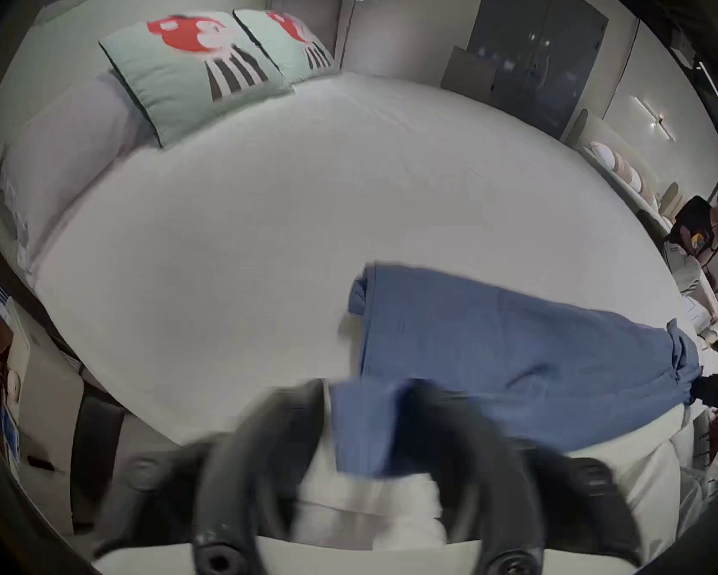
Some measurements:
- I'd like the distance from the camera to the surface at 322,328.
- 161 millimeters.
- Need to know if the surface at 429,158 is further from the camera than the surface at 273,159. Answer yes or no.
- Yes.
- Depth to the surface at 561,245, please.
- 251 millimeters.
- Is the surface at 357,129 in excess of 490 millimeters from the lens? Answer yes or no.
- No.
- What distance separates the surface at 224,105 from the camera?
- 342 millimeters.
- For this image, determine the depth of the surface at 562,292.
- 202 millimeters.
